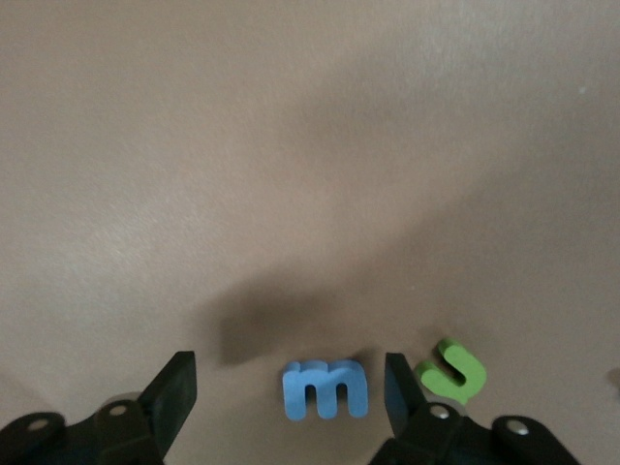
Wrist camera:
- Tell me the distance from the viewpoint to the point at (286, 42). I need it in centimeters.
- It's roughly 14.5 centimeters from the lens.
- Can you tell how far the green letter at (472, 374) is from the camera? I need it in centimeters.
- About 15.9 centimeters from the camera.
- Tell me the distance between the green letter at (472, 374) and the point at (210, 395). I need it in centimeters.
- Roughly 11.7 centimeters in a straight line.
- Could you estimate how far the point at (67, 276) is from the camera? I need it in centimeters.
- The camera is 16.4 centimeters from the point at (67, 276).
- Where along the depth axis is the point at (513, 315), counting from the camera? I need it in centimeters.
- Its depth is about 16.3 centimeters.
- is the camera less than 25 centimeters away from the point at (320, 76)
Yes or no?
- Yes.
